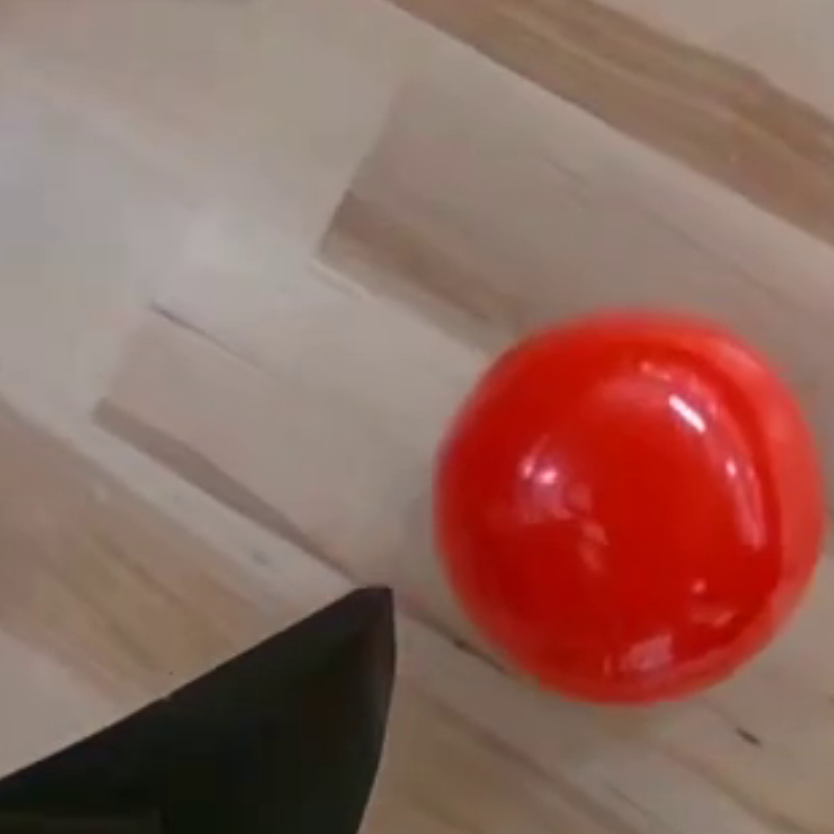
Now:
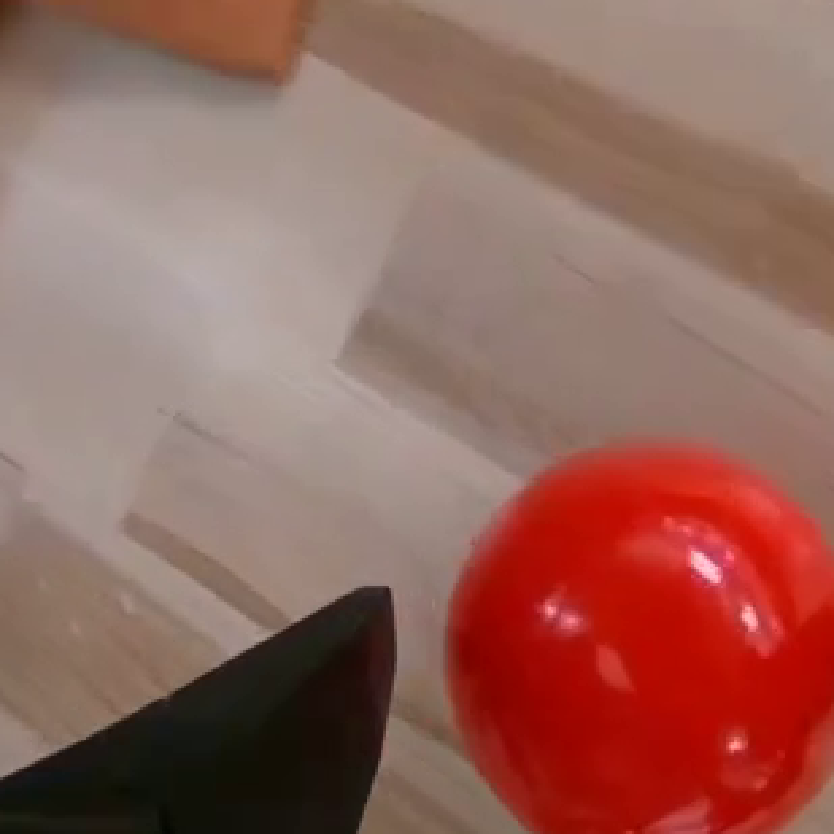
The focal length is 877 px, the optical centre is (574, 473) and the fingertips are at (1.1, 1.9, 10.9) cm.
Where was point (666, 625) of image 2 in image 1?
[647, 470]
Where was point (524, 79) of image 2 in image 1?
out of view
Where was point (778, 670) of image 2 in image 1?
[752, 513]
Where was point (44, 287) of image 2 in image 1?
[15, 175]
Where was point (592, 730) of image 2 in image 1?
[576, 570]
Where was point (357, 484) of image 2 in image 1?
[337, 372]
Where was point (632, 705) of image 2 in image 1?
[614, 546]
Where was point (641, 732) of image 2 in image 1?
[621, 570]
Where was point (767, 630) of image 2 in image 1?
[744, 477]
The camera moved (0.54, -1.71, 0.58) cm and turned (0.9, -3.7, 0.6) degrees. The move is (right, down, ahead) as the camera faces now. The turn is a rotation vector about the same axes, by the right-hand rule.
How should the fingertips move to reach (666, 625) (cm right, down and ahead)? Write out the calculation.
In image 1: (647, 470)
Lens distortion: small
With the camera's turn undone = (647, 470) rotated by (-0.9, 3.7, -0.6) degrees = (704, 483)
Parallax in y = 483 - 625 = -142 px
Pixels from centre = 483 - 473 = 10 px
Depth = (focal length · move down - pixels from centre · move ahead) / parallax = (877 · (-1.71) - 10 · 0.58) / (-142) = (-1499.67 - 5.8) / (-142) = -1505.47 / (-142) = 10.6 cm
Right of the camera = (x - centre x) · depth / focal length = (666 - 574) · 10.6 / 877 = 1.1 cm
Down from the camera = (y - centre y) · depth / focal length = (625 - 473) · 10.6 / 877 = 1.8 cm
From the fingertips = (right, down, depth) - fingertips = (1.1, 1.8, 10.6) - (1.1, 1.9, 10.9) = (0.0, -0.1, -0.3) cm
If I closed now, would that point be between the fingertips? yes
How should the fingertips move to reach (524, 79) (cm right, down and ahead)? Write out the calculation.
In image 1: out of view, so can't triangulate
Depth by eye ≈ 14.4 cm
Right of the camera = (x - centre x) · depth / focal length = (524 - 574) · 14.4 / 877 = -0.8 cm
Down from the camera = (y - centre y) · depth / focal length = (79 - 473) · 14.4 / 877 = -6.5 cm
From the fingertips = (right, down, depth) - fingertips = (-0.8, -6.5, 14.4) - (1.1, 1.9, 10.9) = (-1.9, -8.4, 3.5) cm
If I closed now, would that point be between the fingertips? no
